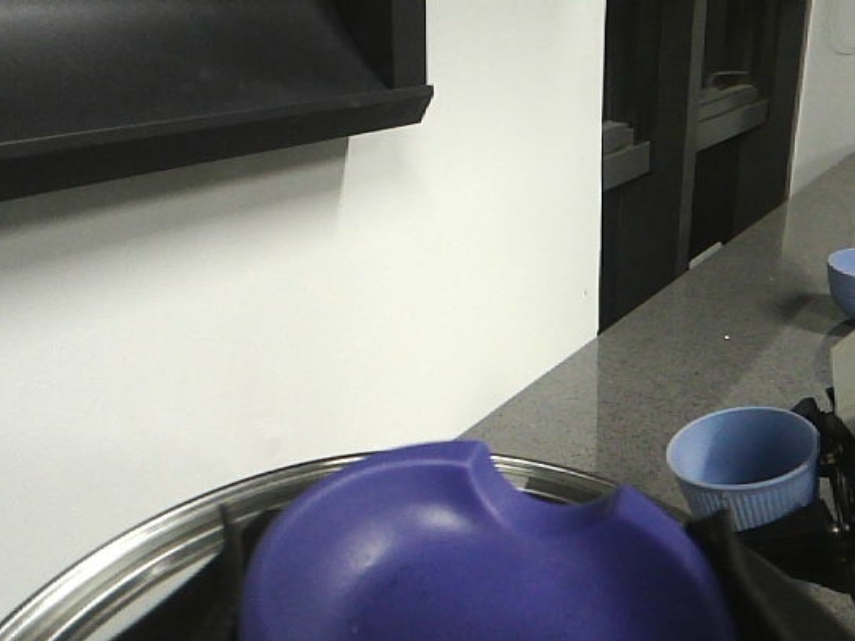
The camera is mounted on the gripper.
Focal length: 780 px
Side to side, the width of the light blue ribbed paper cup near (746, 459) is about three inches.
Of the purple-blue round lid near (436, 613) and the light blue ribbed paper cup near (746, 459), the one in front from the camera's view is the purple-blue round lid.
